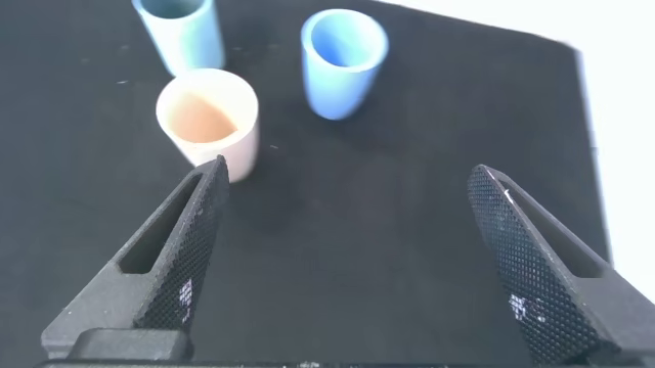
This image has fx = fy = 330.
**Question:** Estimate how far from the lens the cream cup is. Reply in plain English. If it isn't there, say "unknown".
**Answer:** The camera is separated from the cream cup by 13.0 in.

